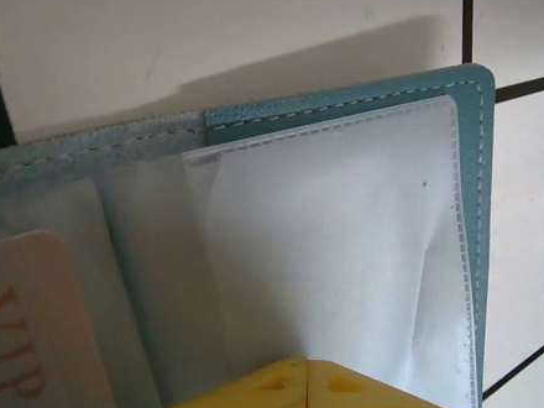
How far from the camera would you say pixel (x=130, y=291) is? [centimetres] Answer in a sentence. It's about 8.0 centimetres away.
How far from the camera would you say pixel (x=424, y=223) is? [centimetres] Answer in a sentence. It's about 10.5 centimetres away.
How far from the camera would you say pixel (x=444, y=344) is? [centimetres] Answer in a sentence. It's about 11.6 centimetres away.
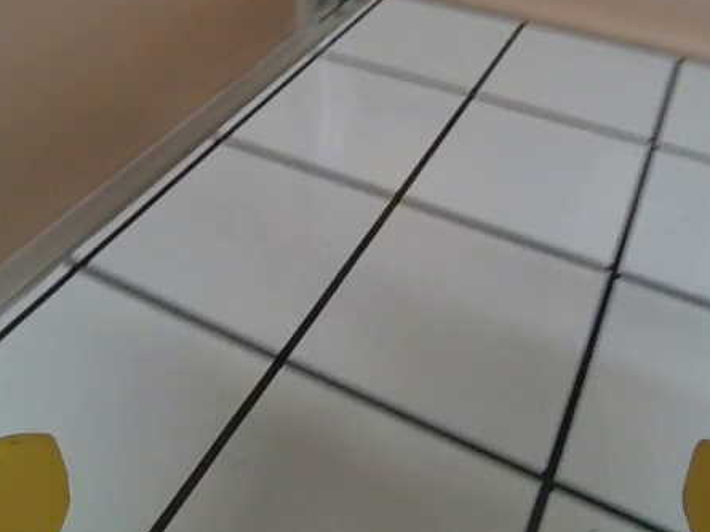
How far from the camera would you say pixel (x=664, y=374) is? [centimetres] Answer in a sentence. It's about 22.8 centimetres away.
How far from the camera would you say pixel (x=366, y=42) is? [centimetres] Answer in a sentence. It's about 39.7 centimetres away.
How far from the camera would you say pixel (x=271, y=489) is? [centimetres] Answer in a sentence. It's about 20.1 centimetres away.
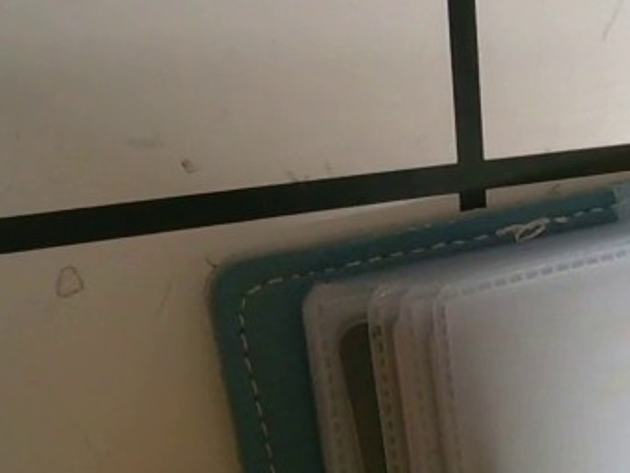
How far from the camera would you say pixel (x=308, y=372) is? [centimetres] Answer in a sentence. It's about 9.3 centimetres away.
How far from the camera would you say pixel (x=209, y=435) is? [centimetres] Answer in a sentence. It's about 9.4 centimetres away.
How far from the camera would you say pixel (x=439, y=184) is? [centimetres] Answer in a sentence. It's about 9.7 centimetres away.
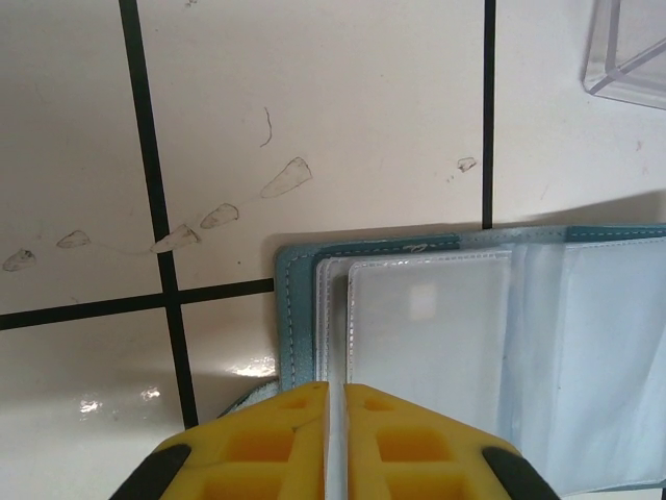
How far from the camera would you say pixel (x=566, y=317) is? [centimetres] Answer in a sentence. It's about 14.1 centimetres away.
How far from the camera would you say pixel (x=315, y=176) is? [centimetres] Answer in a sentence. It's about 11.7 centimetres away.
How far from the camera would you say pixel (x=547, y=474) is? [centimetres] Answer in a sentence. It's about 15.4 centimetres away.
